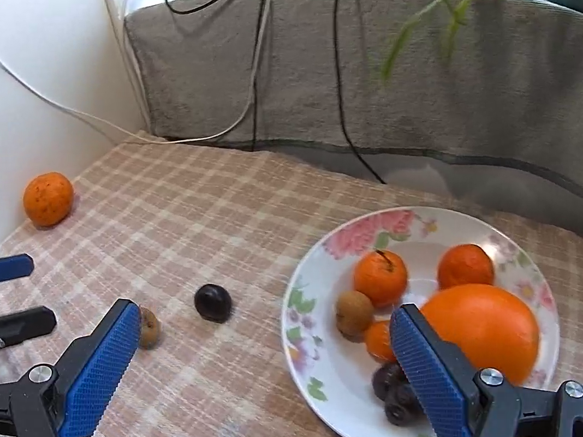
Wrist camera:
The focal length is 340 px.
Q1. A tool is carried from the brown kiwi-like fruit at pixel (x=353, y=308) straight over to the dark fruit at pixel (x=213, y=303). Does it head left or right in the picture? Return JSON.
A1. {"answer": "left"}

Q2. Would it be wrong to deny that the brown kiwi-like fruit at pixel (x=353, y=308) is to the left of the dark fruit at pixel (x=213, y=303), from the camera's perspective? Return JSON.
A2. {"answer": "no"}

